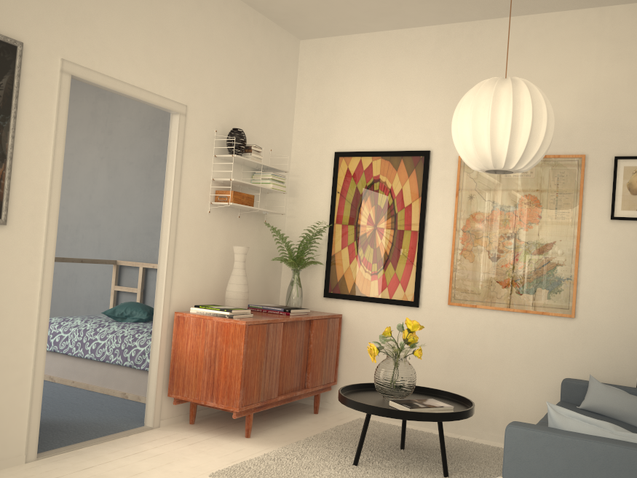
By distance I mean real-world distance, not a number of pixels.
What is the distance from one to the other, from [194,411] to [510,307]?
220cm

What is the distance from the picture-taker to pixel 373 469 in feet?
11.4

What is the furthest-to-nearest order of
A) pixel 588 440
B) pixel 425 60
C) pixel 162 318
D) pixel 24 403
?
1. pixel 425 60
2. pixel 162 318
3. pixel 24 403
4. pixel 588 440

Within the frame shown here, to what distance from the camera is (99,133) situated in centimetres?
634

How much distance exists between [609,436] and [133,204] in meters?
4.70

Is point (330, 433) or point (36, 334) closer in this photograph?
point (36, 334)

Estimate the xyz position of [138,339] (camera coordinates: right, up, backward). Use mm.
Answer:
(-1317, -739, -4738)

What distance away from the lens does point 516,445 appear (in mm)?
2568

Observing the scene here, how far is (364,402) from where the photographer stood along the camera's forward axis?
3.56m

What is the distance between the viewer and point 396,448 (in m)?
3.91

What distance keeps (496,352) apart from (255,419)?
1708 millimetres

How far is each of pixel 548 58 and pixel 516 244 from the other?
4.14 ft

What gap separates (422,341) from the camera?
4606 mm

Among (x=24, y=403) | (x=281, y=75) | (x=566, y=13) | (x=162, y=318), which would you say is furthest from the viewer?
(x=281, y=75)

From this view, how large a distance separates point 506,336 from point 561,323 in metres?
0.37

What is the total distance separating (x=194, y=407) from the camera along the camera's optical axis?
4.17m

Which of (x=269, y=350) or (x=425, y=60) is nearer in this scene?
(x=269, y=350)

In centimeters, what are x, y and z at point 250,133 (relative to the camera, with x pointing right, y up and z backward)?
(-50, 77, -474)

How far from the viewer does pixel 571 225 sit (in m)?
4.16

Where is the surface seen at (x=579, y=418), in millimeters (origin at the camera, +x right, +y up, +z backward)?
(1042, -717, -2566)

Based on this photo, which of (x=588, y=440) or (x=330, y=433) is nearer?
(x=588, y=440)

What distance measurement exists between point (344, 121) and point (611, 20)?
1.97m

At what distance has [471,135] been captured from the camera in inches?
132
